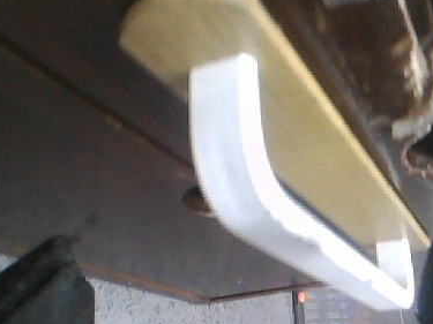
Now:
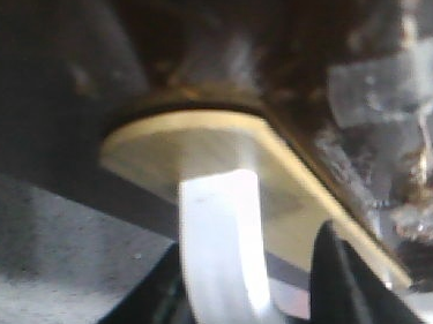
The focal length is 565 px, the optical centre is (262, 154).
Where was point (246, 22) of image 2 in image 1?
out of view
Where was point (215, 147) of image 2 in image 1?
moved
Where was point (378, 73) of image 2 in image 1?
moved
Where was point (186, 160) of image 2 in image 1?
moved
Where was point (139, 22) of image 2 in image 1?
out of view
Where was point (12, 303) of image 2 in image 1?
out of view
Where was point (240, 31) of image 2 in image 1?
out of view
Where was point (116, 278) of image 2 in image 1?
out of view
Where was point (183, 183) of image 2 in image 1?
moved
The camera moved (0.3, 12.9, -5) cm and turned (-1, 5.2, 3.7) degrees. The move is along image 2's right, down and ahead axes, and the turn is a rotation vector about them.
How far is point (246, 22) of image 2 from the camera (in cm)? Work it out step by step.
In image 1: out of view, so can't triangulate
Estimated depth ≈ 6.9 cm
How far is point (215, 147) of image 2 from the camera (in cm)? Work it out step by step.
In image 1: it moved, so can't triangulate
Estimated depth ≈ 9.0 cm
